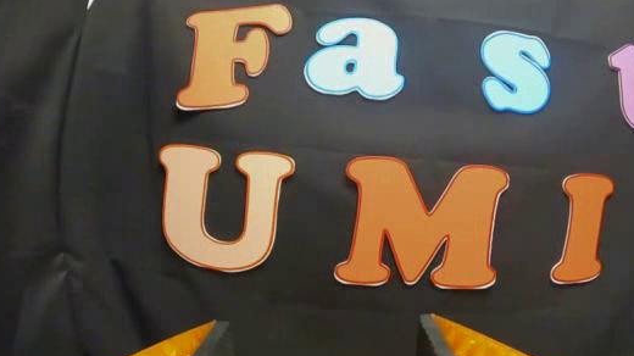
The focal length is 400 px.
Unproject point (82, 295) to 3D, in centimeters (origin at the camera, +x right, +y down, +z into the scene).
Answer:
(-55.7, 33.3, 77.4)

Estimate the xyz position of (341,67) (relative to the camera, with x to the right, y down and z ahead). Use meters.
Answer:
(0.055, -0.272, 0.815)

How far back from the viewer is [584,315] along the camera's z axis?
696 mm

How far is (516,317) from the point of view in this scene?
712mm

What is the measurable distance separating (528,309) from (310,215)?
0.53 metres

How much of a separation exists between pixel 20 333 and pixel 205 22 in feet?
3.14

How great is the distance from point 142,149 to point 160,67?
23.1 cm

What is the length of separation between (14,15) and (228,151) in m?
0.66

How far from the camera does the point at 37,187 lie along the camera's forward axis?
2.433ft

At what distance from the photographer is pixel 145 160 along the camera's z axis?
848mm

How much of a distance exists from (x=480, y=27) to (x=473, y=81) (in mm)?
160

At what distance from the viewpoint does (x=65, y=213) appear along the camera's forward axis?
0.79 meters

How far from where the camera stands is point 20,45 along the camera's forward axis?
2.195ft

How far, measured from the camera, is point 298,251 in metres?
0.79

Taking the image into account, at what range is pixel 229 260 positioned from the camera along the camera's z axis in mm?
800

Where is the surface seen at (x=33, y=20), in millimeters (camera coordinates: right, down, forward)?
(-709, -427, 701)

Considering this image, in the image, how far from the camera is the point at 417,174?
0.77 m

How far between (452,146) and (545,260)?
1.160ft
